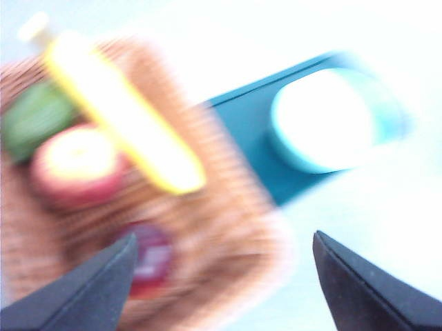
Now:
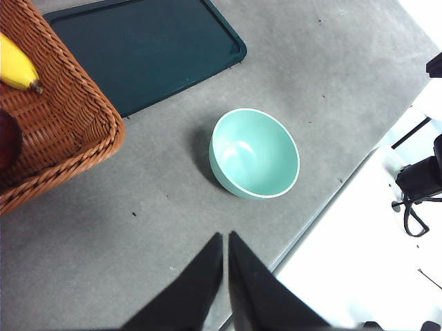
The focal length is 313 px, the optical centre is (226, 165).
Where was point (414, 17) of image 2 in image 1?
out of view
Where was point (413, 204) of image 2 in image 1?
out of view
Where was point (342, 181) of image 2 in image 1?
out of view
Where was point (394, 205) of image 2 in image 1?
out of view
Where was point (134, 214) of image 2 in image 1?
out of view
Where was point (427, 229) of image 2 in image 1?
out of view
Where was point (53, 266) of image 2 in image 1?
out of view
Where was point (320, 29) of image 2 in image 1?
out of view
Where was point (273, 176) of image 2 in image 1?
out of view
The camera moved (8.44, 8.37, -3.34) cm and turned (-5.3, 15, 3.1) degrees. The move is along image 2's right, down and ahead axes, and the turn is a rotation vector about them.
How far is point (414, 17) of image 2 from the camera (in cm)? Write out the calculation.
Match in image 1: out of view, so can't triangulate
Depth by eye ~ 85.5 cm
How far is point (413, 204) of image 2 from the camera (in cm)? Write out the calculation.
Match in image 1: out of view, so can't triangulate
Depth by eye ~ 53.9 cm
